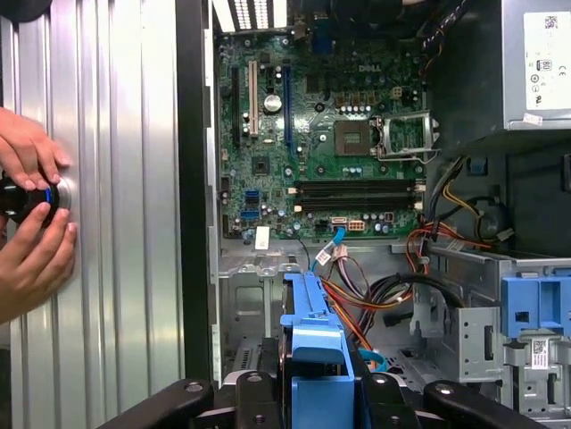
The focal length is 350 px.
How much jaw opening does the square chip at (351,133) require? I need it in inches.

About 1.6 in

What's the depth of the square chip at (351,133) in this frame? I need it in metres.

About 0.419 m

